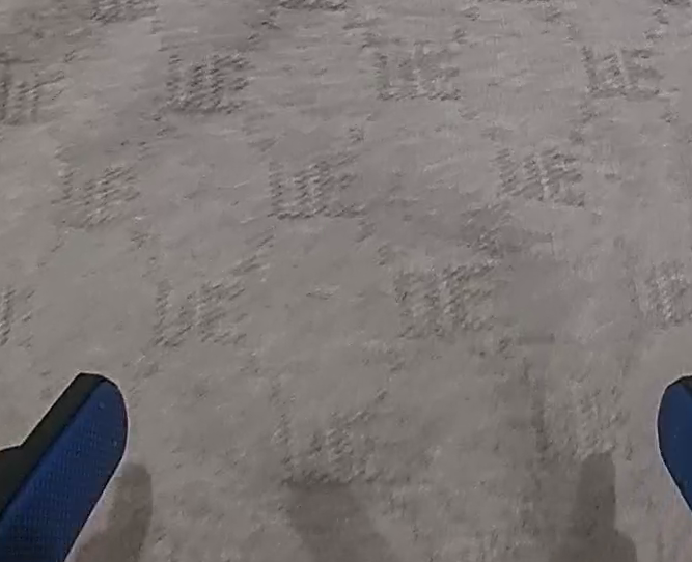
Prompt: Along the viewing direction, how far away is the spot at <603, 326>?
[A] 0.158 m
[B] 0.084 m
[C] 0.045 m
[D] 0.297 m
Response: [A] 0.158 m

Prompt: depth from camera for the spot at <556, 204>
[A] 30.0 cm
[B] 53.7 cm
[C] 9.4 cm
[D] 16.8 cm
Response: [D] 16.8 cm

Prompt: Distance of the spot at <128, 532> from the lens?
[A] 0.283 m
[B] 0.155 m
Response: [B] 0.155 m

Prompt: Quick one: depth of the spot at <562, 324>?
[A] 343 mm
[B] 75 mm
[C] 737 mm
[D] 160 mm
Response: [D] 160 mm

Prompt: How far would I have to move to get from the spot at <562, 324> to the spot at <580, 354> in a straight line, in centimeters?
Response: 0.9 cm

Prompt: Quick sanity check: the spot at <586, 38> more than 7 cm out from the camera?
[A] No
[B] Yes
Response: [B] Yes

